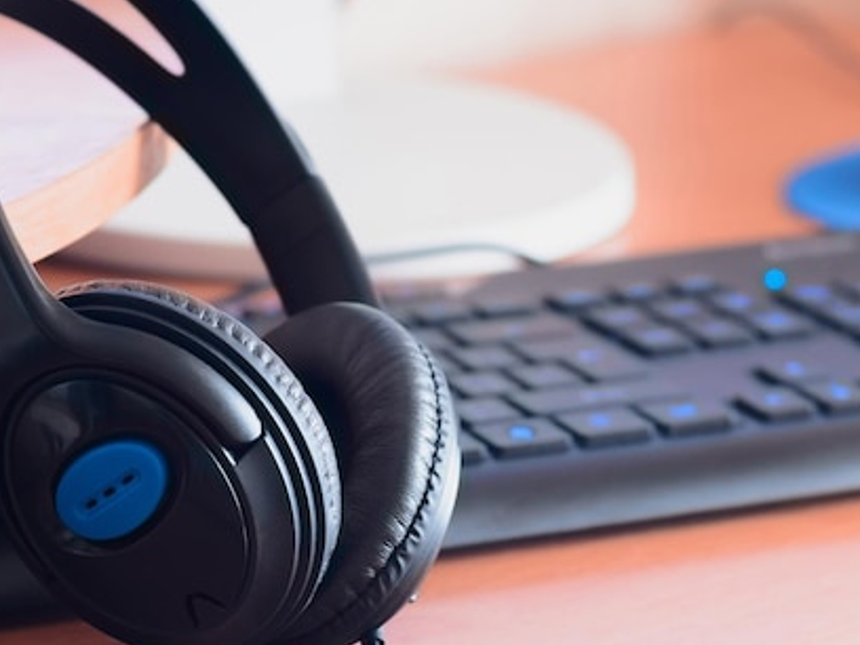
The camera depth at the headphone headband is 846 mm.
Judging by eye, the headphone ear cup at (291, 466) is 724 mm from the camera.
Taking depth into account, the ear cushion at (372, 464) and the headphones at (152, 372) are 73 mm apart.
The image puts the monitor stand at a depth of 1188 mm.
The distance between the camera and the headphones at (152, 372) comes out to 714 mm.
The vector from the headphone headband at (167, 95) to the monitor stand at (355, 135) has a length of 346 mm.
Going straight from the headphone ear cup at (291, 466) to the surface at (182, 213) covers 371 mm.
